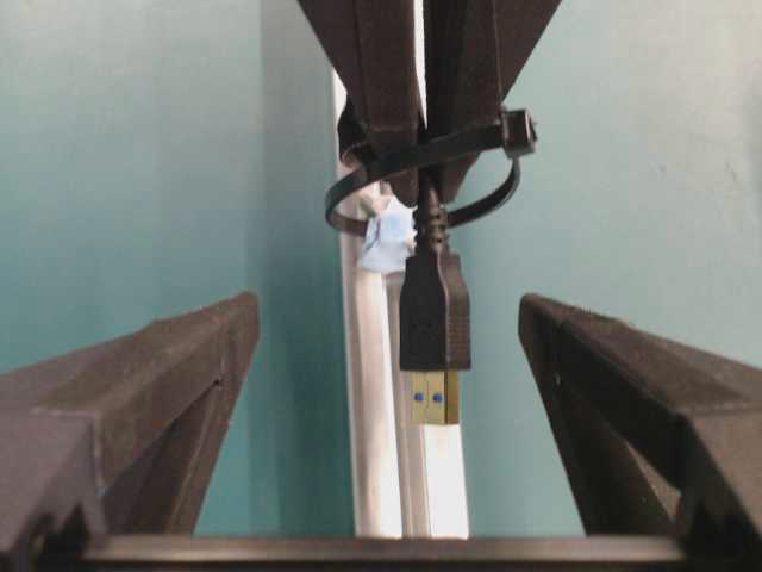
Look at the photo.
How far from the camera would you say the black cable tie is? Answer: about 146 mm
